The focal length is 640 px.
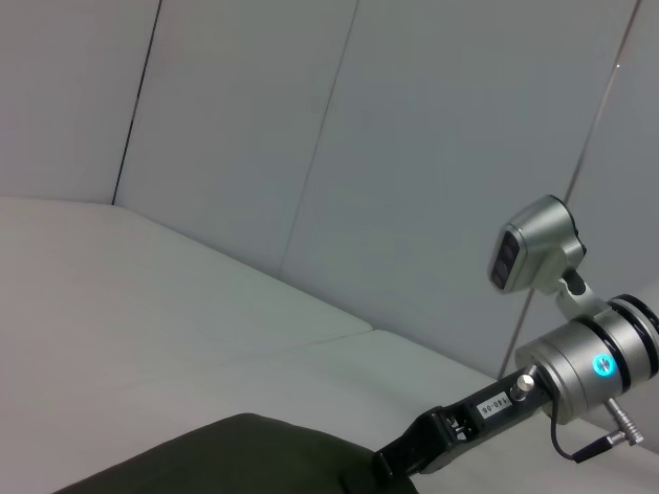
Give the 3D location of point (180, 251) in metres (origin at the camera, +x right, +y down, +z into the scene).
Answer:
(-0.238, 0.008, 1.018)

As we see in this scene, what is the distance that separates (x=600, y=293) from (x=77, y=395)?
0.62 metres

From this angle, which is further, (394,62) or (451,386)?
(394,62)

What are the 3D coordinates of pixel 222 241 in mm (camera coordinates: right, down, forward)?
(-185, -10, 1104)

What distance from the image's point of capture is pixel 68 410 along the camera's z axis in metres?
0.46

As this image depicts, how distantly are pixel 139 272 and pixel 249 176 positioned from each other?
0.30m

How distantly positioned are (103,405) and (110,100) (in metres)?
0.78

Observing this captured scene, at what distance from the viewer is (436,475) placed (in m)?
0.54

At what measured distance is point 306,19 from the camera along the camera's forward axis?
1023 millimetres

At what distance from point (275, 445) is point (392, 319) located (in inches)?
19.49

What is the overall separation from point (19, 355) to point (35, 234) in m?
0.39

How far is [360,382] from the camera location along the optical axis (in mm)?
695

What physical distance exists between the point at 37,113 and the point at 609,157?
2.765 ft

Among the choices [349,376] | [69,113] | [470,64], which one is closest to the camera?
[349,376]

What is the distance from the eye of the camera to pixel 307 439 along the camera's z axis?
48.6 cm

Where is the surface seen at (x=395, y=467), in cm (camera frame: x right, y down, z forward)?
(4.6, 15.6, 45.3)

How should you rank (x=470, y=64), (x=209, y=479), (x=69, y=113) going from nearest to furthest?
(x=209, y=479) < (x=470, y=64) < (x=69, y=113)

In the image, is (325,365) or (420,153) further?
(420,153)

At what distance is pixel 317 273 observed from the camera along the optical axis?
101.3 centimetres

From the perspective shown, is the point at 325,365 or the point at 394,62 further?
the point at 394,62

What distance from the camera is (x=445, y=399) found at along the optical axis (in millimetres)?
724

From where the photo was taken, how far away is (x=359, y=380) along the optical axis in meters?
0.70

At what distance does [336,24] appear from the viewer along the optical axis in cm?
99.8
